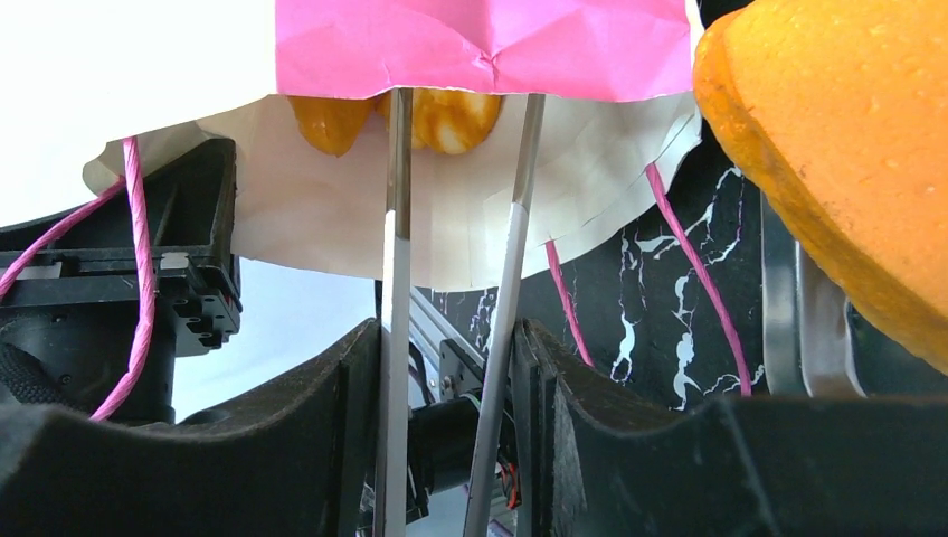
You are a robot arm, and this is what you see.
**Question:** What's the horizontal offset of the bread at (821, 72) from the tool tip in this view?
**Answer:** right 6.8cm

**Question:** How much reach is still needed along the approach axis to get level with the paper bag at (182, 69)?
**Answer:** 3.4cm

